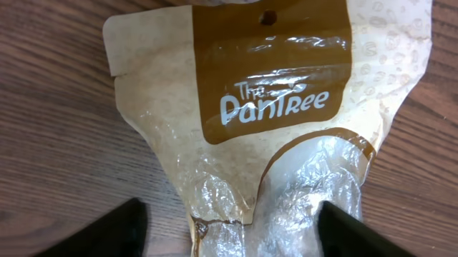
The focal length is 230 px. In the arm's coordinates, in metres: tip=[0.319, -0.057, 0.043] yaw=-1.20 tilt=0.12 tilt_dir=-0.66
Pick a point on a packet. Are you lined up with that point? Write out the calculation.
Packet: pixel (301, 50)
Going straight down, the gripper lands at: (223, 180)
Gap right in the picture: about 0.035 m
Gap up in the picture: about 0.062 m
Picture right, in the arm's axes = (cos(yaw), sin(yaw)) = (cos(-1.20), sin(-1.20)) = (0.362, -0.932)
Picture up, in the arm's axes = (-sin(yaw), cos(yaw)) = (0.932, 0.362)
Move = gap right * picture right + gap up * picture up = 0.035 * (0.362, -0.932) + 0.062 * (0.932, 0.362) = (0.070, -0.010) m
Goal = tip + move = (0.319, -0.057) + (0.070, -0.010) = (0.389, -0.067) m
Distance to move = sqrt(0.070^2 + (-0.010)^2) = 0.071 m
Lined up (within 0.02 m)? 0.071 >= 0.02, so no
